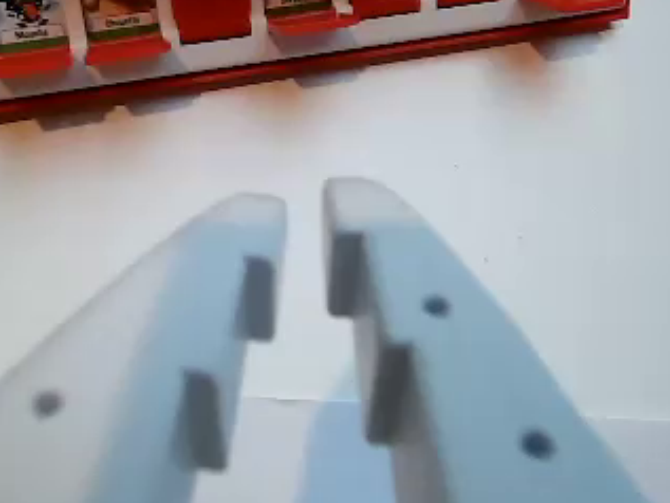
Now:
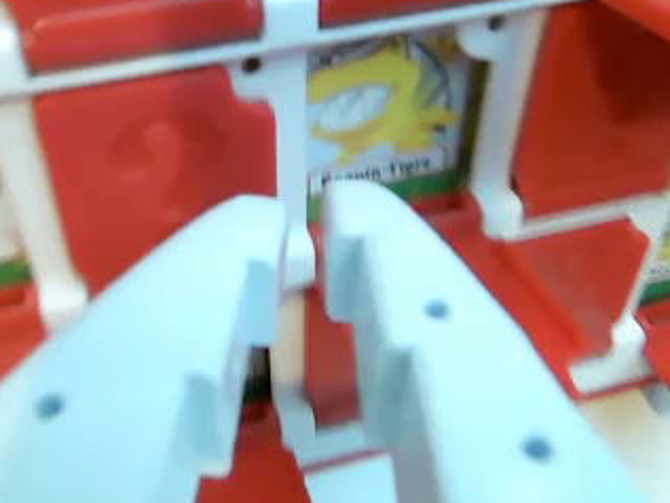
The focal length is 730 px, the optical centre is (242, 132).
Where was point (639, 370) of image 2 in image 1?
[519, 9]
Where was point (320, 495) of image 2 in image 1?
[359, 87]
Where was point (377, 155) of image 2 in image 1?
out of view
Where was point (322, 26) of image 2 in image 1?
out of view
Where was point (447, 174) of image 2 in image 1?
out of view
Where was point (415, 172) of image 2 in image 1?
out of view
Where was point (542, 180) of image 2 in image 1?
out of view
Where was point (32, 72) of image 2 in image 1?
out of view
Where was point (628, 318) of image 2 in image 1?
out of view
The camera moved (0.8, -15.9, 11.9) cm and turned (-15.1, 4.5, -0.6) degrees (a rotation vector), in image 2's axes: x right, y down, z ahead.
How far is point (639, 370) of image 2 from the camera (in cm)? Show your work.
Match in image 1: (519, 9)
Lens distortion: small
Without the rotation = (519, 9) rotated by (15.1, -4.5, 0.6) degrees = (477, -194)
Shift in y = -194 - 370 = -564 px
Pixels from centre = -194 - 132 = -326 px
Depth = (focal length * move down - pixels from centre * move ahead) / shift = (730 * (-15.9) - (-326) * 11.9) / (-564) = (-11607 - (-3879.4)) / (-564) = -7727.6 / (-564) = 13.7 cm
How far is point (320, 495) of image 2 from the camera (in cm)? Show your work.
Match in image 1: (359, 87)
Lens distortion: small
Without the rotation = (359, 87) rotated by (15.1, -4.5, 0.6) degrees = (307, -112)
Shift in y = -112 - 495 = -607 px
Pixels from centre = -112 - 132 = -244 px
Depth = (focal length * move down - pixels from centre * move ahead) / shift = (730 * (-15.9) - (-244) * 11.9) / (-607) = (-11607 - (-2903.6)) / (-607) = -8703.4 / (-607) = 14.3 cm
